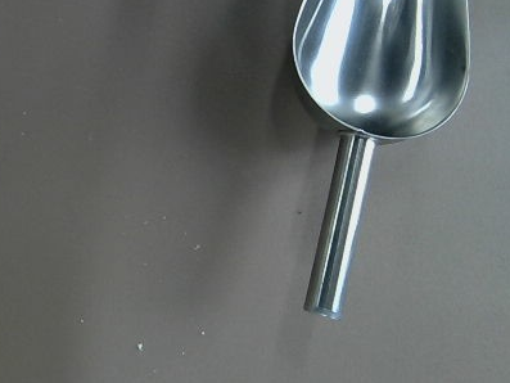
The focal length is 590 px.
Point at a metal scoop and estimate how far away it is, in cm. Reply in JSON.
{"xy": [379, 61], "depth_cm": 33.3}
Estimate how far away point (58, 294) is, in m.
0.341
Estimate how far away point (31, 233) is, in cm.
34.1
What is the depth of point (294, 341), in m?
0.346
